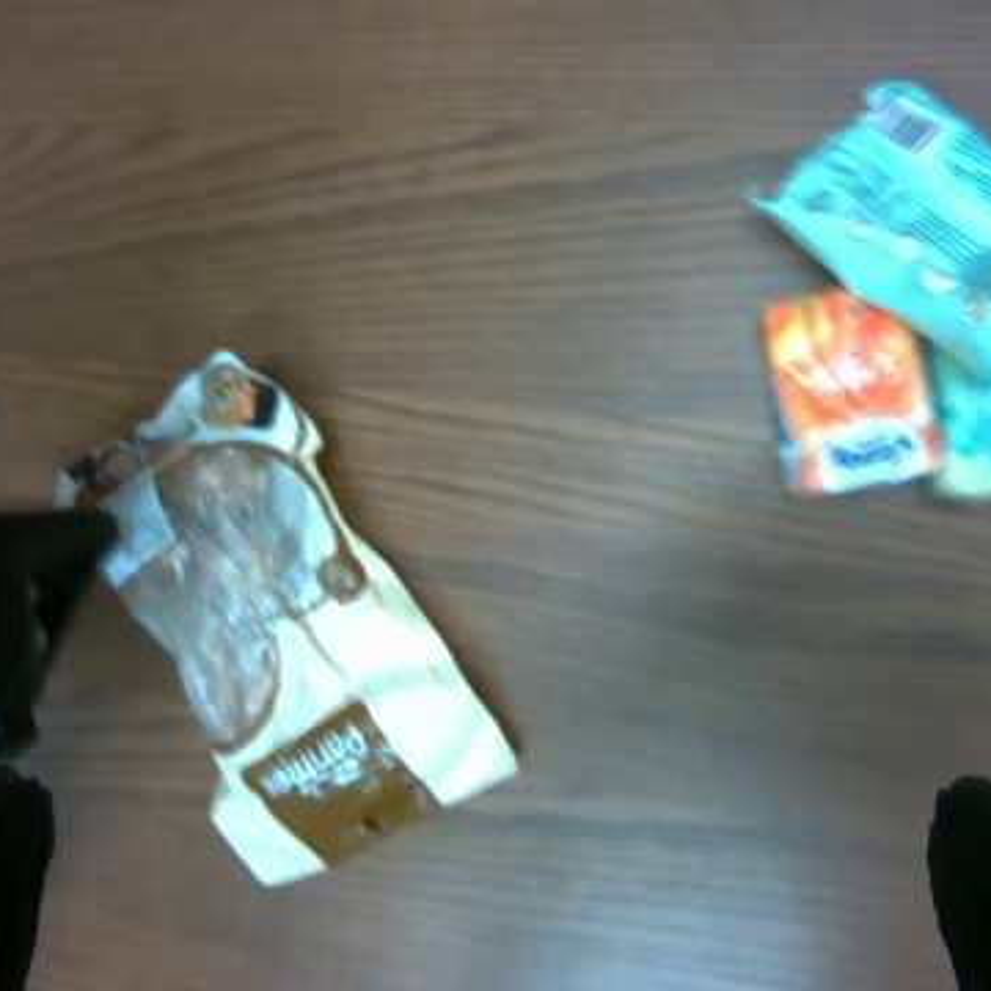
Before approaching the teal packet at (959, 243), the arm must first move 0.153 metres right and 0.022 metres up.
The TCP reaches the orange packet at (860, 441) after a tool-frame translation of 0.129 metres right, 0.049 metres down and 0.236 metres forward.
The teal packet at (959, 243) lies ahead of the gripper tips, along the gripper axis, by 0.241 metres.
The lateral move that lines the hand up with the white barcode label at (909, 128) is 0.145 metres right.
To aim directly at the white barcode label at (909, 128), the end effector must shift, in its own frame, up.
